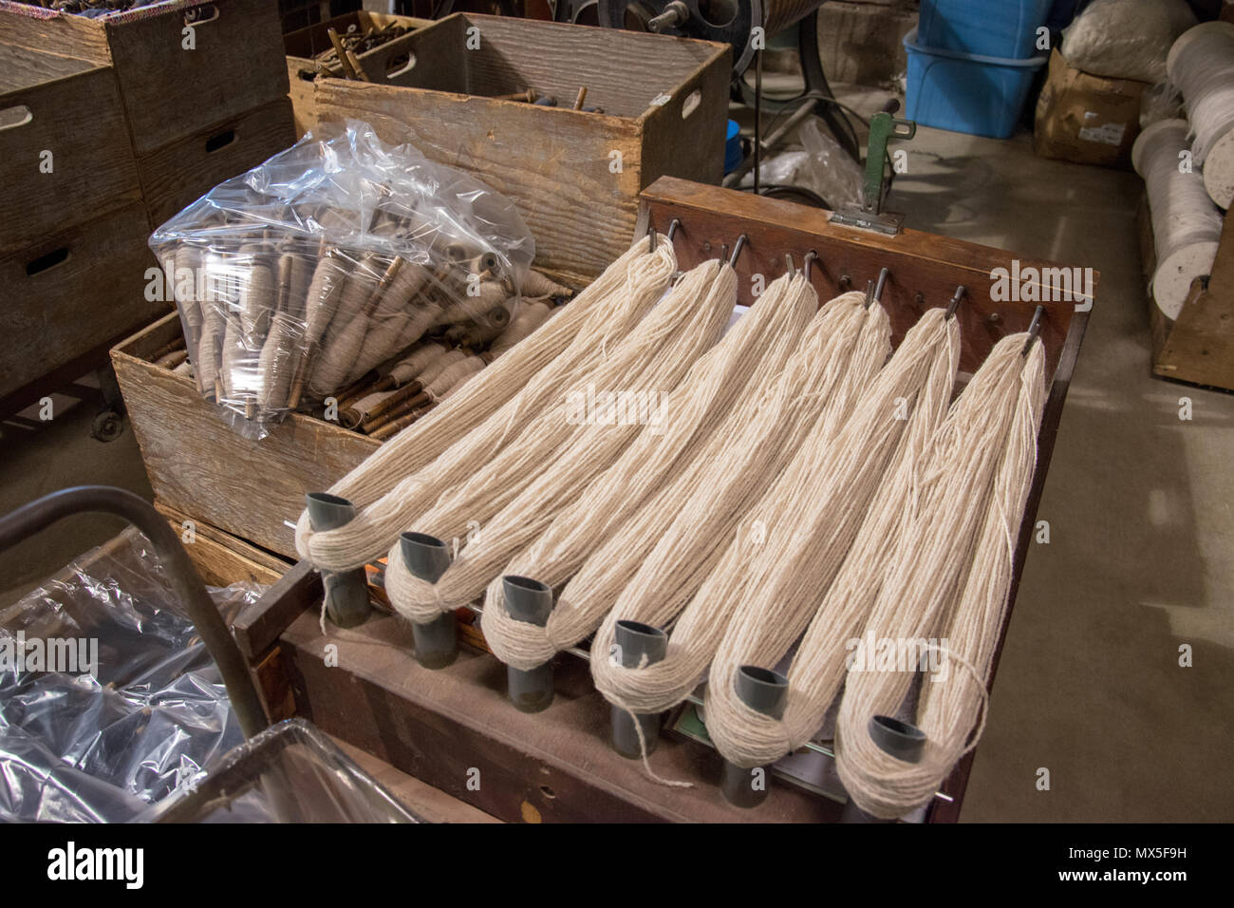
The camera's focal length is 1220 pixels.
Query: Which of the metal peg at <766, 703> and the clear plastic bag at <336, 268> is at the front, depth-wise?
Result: the metal peg
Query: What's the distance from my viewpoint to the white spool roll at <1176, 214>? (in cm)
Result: 236.7 cm
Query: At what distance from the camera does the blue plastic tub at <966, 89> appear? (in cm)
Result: 343.0 cm
